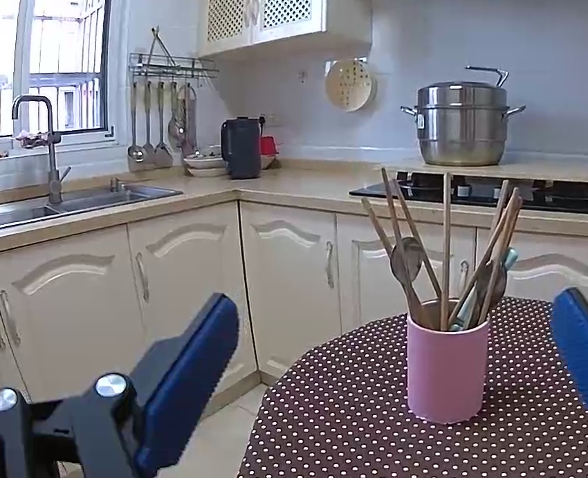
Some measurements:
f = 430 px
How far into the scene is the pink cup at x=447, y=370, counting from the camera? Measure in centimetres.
36.7 cm.

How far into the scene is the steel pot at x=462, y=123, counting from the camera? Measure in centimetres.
108.9 cm.

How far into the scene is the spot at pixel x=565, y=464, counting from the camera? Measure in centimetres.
28.3 cm.

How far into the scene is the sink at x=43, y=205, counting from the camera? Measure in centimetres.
124.3 cm.

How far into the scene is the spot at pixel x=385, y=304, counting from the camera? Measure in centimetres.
115.3 cm.

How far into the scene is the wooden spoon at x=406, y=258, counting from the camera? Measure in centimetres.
40.3 cm.

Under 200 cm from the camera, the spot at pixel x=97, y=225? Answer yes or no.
Yes.

